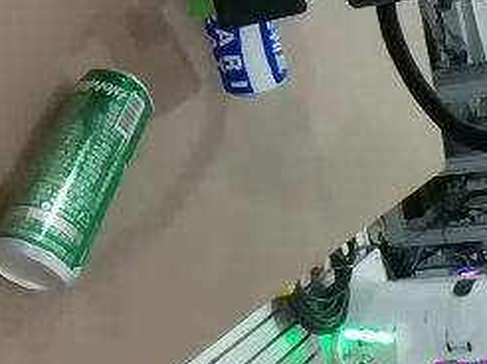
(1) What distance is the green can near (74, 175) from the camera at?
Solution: 38.3 cm.
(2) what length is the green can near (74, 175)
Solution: 14.0 cm.
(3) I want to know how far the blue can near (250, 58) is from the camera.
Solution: 53.0 cm.
